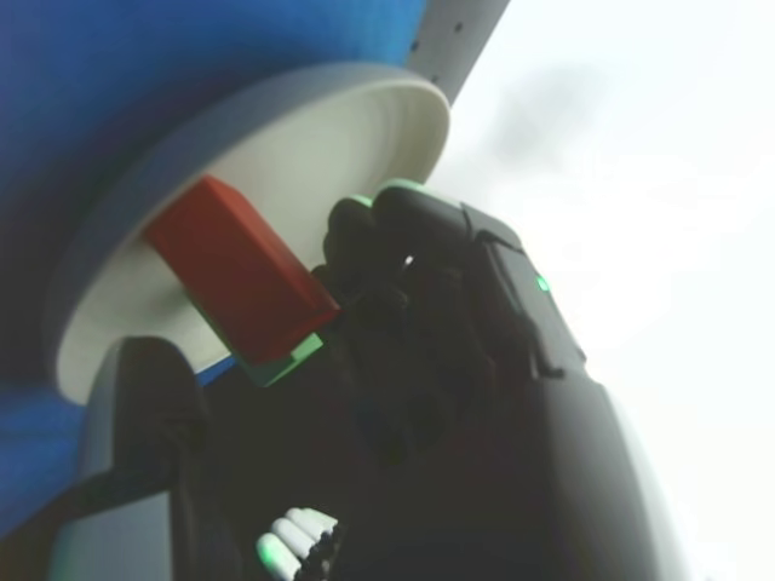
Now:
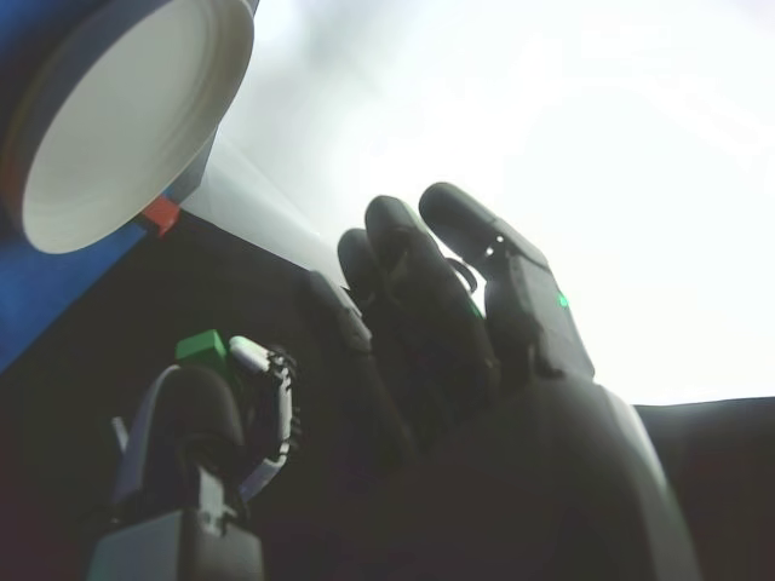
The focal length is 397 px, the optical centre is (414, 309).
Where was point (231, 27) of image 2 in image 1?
[422, 128]
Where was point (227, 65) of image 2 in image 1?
[407, 171]
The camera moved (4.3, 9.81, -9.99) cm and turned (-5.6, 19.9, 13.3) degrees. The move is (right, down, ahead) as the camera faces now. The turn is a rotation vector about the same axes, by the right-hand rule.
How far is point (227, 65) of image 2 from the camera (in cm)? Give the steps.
Same point in image 1: (407, 171)
Lens distortion: small
With the camera's turn undone = (407, 171) rotated by (5.6, -19.9, -13.3) degrees = (218, 135)
Parallax in y = 135 − 65 = 70 px
Pixels from centre = 135 − 309 = -174 px
Depth = (focal length × move down − pixels from centre × move ahead) / parallax = (397 × 9.81 − (-174) × (-9.99)) / 70 = (3894.57 − 1738.26) / 70 = 2156.31 / 70 = 30.8 cm
